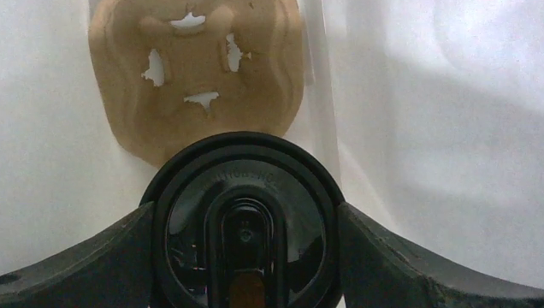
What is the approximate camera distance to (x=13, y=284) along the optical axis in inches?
2.43

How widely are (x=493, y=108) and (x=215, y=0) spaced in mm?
226

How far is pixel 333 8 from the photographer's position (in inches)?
9.20

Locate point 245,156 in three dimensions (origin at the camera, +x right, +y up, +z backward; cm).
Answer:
(-0.9, -0.1, -12.8)

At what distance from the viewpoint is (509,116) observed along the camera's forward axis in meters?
0.30

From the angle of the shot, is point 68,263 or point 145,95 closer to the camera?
point 68,263

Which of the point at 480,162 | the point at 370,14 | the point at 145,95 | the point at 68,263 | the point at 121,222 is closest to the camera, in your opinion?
the point at 68,263

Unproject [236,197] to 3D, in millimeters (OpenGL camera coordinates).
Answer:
(-12, -15, -127)

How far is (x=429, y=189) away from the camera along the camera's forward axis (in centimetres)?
29.7

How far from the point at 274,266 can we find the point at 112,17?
148mm

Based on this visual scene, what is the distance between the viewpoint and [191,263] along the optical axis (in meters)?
0.13

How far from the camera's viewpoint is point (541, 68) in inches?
11.57

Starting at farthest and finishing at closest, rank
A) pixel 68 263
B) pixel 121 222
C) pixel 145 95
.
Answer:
pixel 145 95
pixel 121 222
pixel 68 263

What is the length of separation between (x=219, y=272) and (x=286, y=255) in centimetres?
2.4

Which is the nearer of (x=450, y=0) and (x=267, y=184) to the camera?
(x=267, y=184)

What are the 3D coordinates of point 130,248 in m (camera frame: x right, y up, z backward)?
(-0.039, -0.026, -0.099)

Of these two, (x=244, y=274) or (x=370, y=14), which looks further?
(x=370, y=14)

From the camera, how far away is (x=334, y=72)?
24.6cm

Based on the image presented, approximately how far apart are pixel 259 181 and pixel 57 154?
14.8 cm

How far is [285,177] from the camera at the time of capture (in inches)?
5.08

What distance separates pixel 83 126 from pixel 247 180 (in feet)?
0.44

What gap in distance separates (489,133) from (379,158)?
0.10 m

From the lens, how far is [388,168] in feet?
0.92
